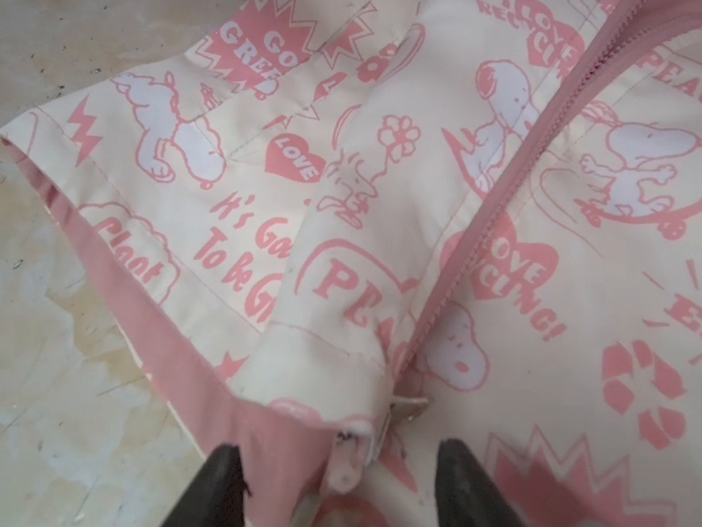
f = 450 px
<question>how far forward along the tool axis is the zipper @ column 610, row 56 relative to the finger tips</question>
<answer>15.3 centimetres ahead.</answer>
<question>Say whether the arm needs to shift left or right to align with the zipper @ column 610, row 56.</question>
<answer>I'd say right.</answer>
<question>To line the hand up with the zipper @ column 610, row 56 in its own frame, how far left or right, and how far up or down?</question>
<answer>You'd move 12.4 centimetres right and 6.3 centimetres up.</answer>
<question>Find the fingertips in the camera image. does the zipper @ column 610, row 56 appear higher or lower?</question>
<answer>In the camera image, the zipper @ column 610, row 56 appears higher than the fingertips.</answer>
